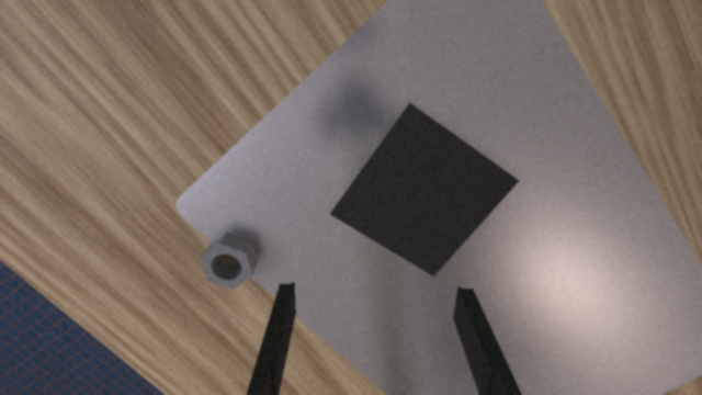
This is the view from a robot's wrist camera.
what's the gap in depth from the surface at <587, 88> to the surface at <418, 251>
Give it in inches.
About 1.7 in.

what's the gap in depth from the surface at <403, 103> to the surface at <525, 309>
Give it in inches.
About 2.4 in.

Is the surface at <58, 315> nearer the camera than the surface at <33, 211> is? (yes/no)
No.

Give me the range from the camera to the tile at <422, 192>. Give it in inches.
About 10.3 in.

